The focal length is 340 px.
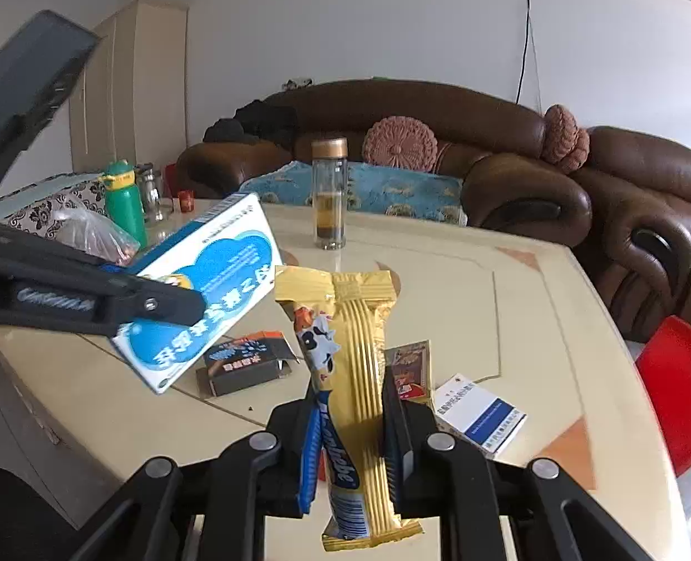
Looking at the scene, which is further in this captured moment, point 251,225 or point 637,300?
point 637,300

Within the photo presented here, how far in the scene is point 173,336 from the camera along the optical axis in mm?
160

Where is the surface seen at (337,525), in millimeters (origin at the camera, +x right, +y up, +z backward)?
(-3, -90, -102)

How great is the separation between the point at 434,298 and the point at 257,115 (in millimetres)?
1670

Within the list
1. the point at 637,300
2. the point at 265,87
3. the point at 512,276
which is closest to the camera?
the point at 512,276

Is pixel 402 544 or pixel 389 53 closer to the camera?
pixel 402 544

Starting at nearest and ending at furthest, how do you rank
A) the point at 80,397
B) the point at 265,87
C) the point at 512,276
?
the point at 80,397, the point at 512,276, the point at 265,87

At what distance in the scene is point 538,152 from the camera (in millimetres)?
1455

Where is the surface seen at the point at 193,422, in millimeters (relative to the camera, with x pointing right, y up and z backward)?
(-142, -131, -276)

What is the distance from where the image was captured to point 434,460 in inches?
2.76

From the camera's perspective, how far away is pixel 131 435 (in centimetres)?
25.2

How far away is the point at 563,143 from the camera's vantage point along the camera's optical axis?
1.364 meters

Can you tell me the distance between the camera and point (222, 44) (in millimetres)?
2019

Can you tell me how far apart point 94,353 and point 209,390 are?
188mm

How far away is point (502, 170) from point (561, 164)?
2.284ft

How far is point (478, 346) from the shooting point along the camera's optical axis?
387 mm

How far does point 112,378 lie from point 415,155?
1.512 meters

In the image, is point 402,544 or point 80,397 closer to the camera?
point 402,544

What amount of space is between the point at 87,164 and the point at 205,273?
3357 millimetres

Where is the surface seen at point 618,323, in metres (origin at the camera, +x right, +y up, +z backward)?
(1.121, -0.168, -1.070)

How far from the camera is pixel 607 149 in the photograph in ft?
4.252

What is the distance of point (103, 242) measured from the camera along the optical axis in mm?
539

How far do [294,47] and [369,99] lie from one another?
2.521ft
